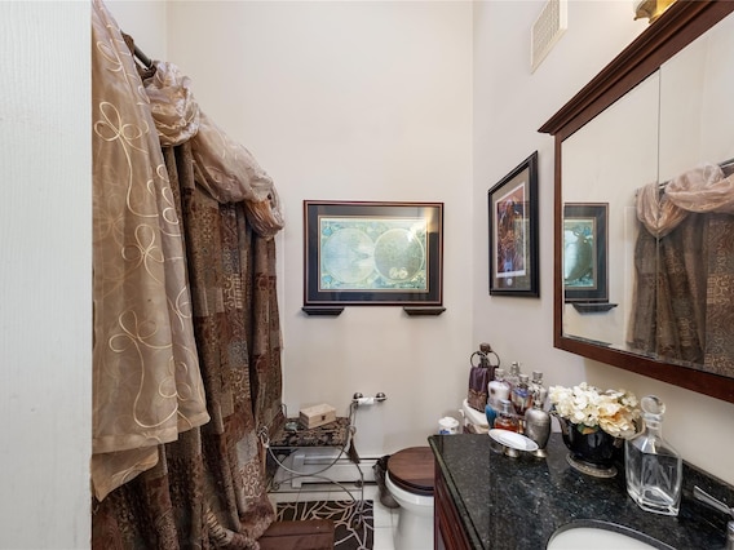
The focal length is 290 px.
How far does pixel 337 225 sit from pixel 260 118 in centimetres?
85

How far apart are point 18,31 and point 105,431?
0.70 meters

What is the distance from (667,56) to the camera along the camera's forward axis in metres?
0.60

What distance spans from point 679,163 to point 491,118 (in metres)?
1.21

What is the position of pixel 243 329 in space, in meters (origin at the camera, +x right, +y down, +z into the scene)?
(-0.56, 0.25, 1.35)

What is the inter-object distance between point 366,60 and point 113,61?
1.61 m

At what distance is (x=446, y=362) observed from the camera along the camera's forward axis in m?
1.87

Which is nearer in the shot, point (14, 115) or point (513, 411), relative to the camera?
point (14, 115)

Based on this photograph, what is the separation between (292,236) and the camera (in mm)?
1894

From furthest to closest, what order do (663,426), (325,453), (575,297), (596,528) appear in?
(325,453)
(575,297)
(663,426)
(596,528)

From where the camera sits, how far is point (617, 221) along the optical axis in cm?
72

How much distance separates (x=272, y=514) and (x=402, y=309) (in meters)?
1.20

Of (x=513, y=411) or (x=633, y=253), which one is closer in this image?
(x=633, y=253)

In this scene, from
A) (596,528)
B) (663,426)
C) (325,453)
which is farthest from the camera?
(325,453)

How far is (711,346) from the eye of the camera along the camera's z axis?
519 millimetres

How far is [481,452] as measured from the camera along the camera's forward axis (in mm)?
804

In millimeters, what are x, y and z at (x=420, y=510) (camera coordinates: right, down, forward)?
(238, 1020, 1234)

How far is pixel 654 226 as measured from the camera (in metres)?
0.63

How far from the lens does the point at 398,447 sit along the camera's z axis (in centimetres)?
186

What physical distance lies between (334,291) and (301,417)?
0.78m

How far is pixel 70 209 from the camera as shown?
378 millimetres

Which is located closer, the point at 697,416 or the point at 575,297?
the point at 697,416

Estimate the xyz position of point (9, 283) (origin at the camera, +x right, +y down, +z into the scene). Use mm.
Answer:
(-368, 9, 321)
